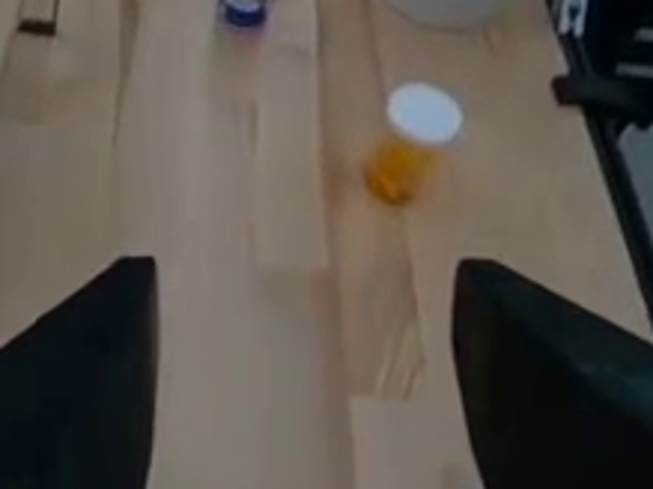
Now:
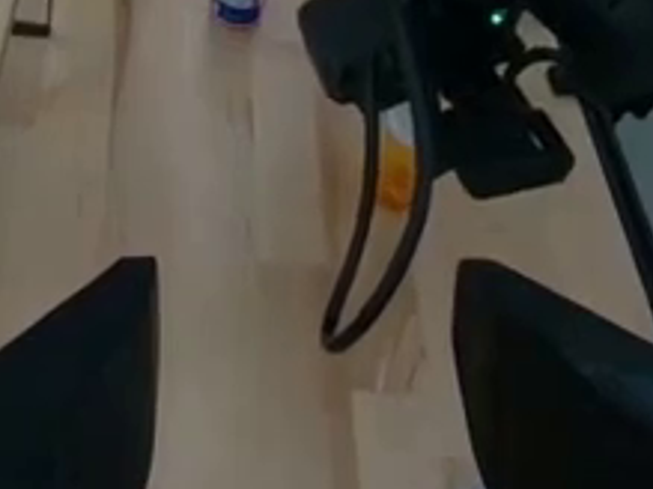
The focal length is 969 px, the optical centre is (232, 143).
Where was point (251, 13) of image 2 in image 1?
[258, 16]
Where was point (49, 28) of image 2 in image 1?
[55, 27]
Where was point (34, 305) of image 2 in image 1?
[34, 304]
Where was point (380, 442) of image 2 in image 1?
[377, 449]
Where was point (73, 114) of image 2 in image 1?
[77, 114]
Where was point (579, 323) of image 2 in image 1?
on the gripper
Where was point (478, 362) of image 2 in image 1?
on the gripper
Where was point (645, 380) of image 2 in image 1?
on the gripper
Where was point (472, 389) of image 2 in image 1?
on the gripper
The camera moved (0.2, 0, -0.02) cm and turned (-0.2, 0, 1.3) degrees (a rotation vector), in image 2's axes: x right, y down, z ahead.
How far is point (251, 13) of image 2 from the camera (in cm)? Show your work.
Match in image 1: (258, 16)
Lens distortion: small
With the camera's turn undone = (258, 16) rotated by (0.2, 0, -1.3) degrees = (255, 12)
Shift in x = 255 − 251 = 4 px, too small to triangulate
Depth by eye ≈ 69.1 cm
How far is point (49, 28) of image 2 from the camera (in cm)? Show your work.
Match in image 1: (55, 27)
Lens distortion: small
With the camera's turn undone = (55, 27) rotated by (0.2, 0, -1.3) degrees = (52, 28)
Shift in x = 52 − 49 = 3 px, too small to triangulate
Depth by eye ≈ 66.6 cm
